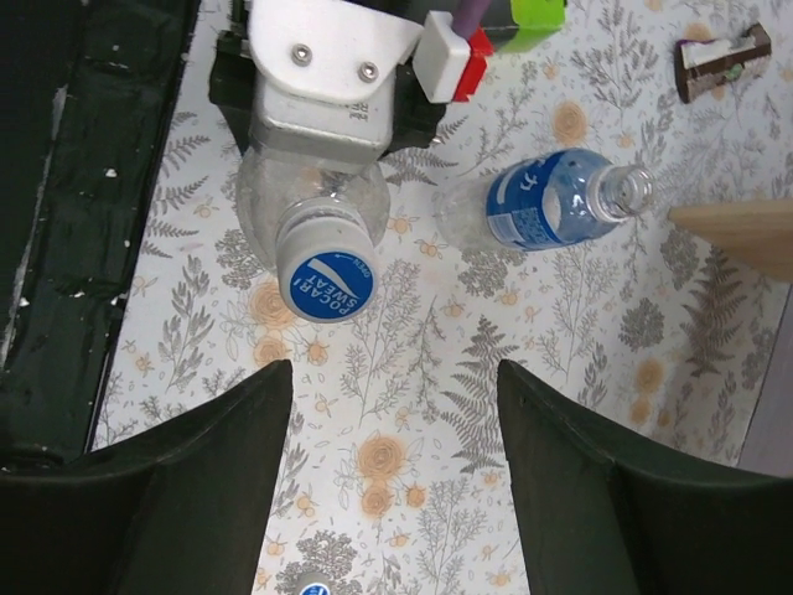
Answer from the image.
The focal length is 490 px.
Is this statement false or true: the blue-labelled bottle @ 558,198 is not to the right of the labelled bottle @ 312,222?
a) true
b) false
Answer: b
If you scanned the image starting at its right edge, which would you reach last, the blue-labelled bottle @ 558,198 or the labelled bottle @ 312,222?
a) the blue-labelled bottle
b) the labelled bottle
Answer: b
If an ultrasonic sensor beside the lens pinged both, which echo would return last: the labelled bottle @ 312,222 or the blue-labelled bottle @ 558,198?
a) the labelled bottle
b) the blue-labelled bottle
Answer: b
